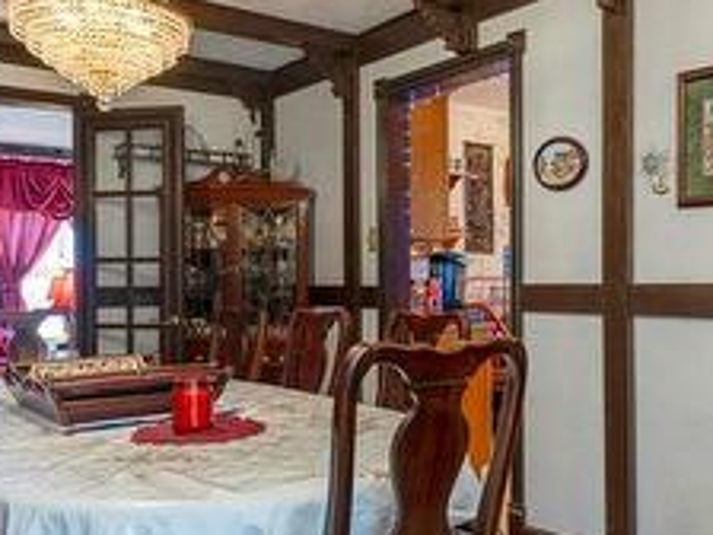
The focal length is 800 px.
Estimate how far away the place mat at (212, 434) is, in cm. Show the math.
Opposite edges: (131, 434), (266, 425)
Physical size ≈ 34.0 cm
Size in the image = √((266 − 131)² + (434 − 425)²) = 135 px
Depth = focal length × physical size / size in the image = 800 × 34.0 / 135 = 201.5 cm
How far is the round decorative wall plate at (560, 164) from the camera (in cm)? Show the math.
Opposite edges: (531, 164), (589, 164)
Physical size ≈ 25.0 cm
Size in the image = 589 − 531 = 58 px
Depth = focal length × physical size / size in the image = 800 × 25.0 / 58 = 344.8 cm
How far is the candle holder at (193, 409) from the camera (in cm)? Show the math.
Opposite edges: (193, 378), (193, 433)
Physical size ≈ 14.1 cm
Size in the image = 433 − 378 = 55 px
Depth = focal length × physical size / size in the image = 800 × 14.1 / 55 = 205.1 cm
